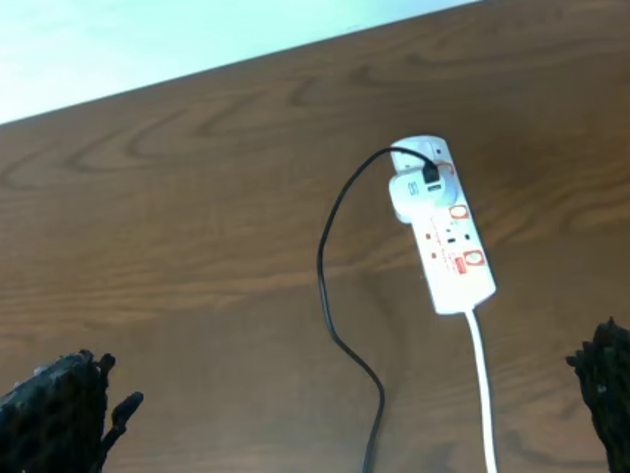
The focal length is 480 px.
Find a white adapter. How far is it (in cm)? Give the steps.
Location: (429, 204)
Edges: (407, 139), (469, 310)
Span in the image = √((469 - 407)² + (310 - 139)²) = 182 px
Actual span ≈ 20.9 cm
Distance from the camera = focal length × actual span / span in the image = 480 × 20.9 / 182 = 55.1 cm
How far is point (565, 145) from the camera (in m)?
0.572
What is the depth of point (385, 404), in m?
0.484
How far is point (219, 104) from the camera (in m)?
0.683
